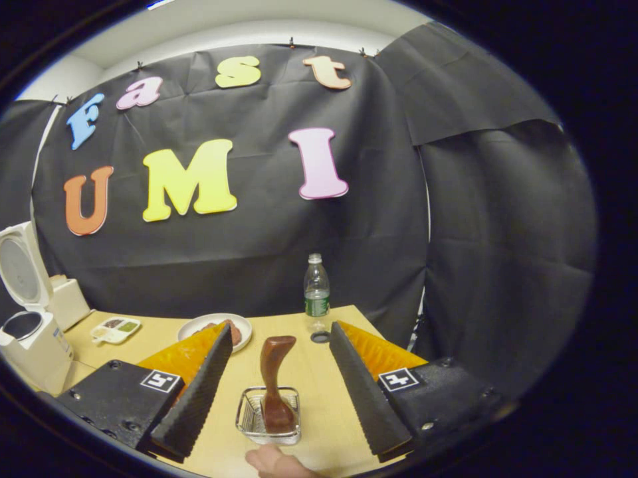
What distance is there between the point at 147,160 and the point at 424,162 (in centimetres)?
108.8

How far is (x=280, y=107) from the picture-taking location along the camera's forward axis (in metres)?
0.669

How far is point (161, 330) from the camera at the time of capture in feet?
1.457

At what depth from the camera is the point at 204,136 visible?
0.613 m

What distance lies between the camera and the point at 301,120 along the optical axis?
2.265ft

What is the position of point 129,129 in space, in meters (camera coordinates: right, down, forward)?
(-0.733, -0.534, 0.489)

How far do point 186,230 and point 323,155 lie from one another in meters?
0.557

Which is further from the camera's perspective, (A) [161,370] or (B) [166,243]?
(B) [166,243]

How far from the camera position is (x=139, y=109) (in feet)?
1.598

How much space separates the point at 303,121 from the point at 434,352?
1246mm

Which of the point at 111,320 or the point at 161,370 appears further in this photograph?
the point at 111,320

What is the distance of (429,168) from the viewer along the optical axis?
73.7cm

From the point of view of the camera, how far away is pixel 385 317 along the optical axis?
2.805 feet

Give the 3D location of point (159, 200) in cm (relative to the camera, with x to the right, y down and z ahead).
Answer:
(-54.6, -16.2, 57.7)

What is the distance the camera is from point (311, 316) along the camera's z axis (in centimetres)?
50.4

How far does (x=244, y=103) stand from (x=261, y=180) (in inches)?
15.63

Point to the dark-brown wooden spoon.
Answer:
(270,378)
